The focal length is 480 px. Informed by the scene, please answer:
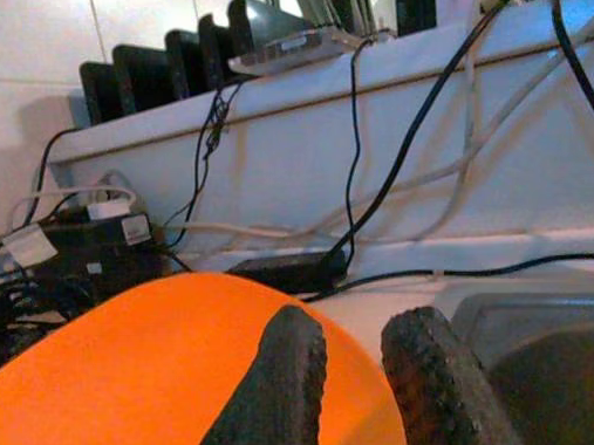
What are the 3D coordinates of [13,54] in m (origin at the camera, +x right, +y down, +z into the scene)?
(-0.421, -0.250, 0.720)

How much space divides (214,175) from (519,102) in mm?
366

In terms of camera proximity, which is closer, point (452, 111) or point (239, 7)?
point (452, 111)

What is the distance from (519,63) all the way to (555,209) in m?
0.13

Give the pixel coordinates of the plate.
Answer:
[124, 387]

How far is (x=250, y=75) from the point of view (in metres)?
0.52

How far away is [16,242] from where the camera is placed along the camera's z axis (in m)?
0.57

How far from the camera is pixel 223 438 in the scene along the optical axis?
0.215 feet

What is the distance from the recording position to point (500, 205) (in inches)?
16.83

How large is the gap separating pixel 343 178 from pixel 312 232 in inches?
2.89

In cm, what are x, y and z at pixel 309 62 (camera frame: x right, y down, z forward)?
(1.3, -16.1, 47.4)

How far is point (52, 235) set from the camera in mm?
596

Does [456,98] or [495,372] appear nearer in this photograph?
[495,372]

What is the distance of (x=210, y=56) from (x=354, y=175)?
26.0 centimetres

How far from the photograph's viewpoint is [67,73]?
2.555ft

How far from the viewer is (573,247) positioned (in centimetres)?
39.9

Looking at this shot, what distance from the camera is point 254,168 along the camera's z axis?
560mm

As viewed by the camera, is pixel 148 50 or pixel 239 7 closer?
pixel 239 7
